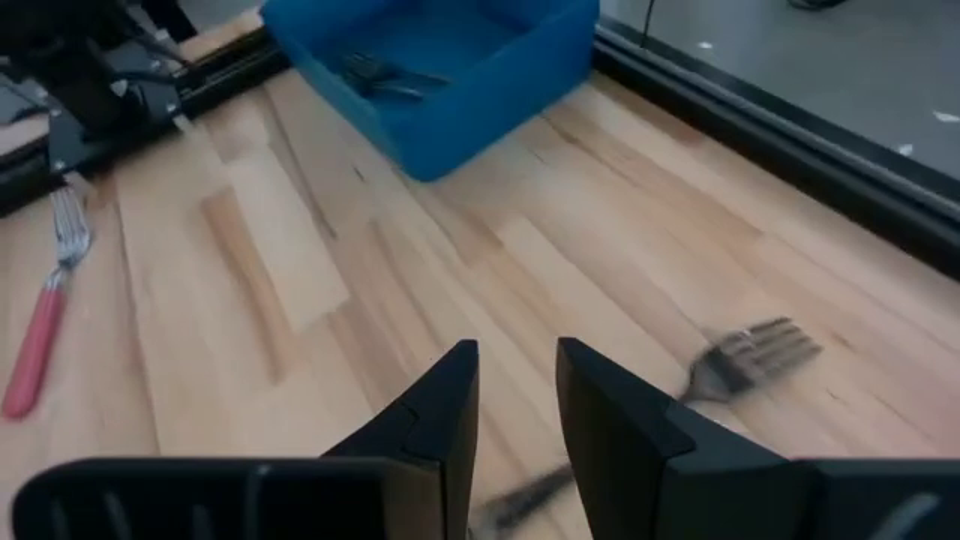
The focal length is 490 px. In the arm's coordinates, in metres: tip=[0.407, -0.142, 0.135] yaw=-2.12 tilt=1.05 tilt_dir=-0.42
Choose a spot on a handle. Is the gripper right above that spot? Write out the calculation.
Handle: at (24, 377)
Going straight down, the gripper lands at: (567, 505)
Error right in the image ≈ -0.342 m
Error up in the image ≈ 0.090 m
Image right, in the arm's axes = (cos(yaw), sin(yaw)) = (cos(-2.12), sin(-2.12)) = (-0.522, -0.853)
Image up, in the arm's axes = (-sin(yaw), cos(yaw)) = (0.853, -0.522)
Move = error right × image right + error up × image up = -0.342 × (-0.522, -0.853) + 0.090 × (0.853, -0.522) = (0.255, 0.245) m
Goal = tip + move = (0.407, -0.142) + (0.255, 0.245) = (0.662, 0.103) m
Distance to move = √(0.255² + 0.245²) = 0.354 m
Lined up (within 0.02 m)? 0.354 ≥ 0.02, so no
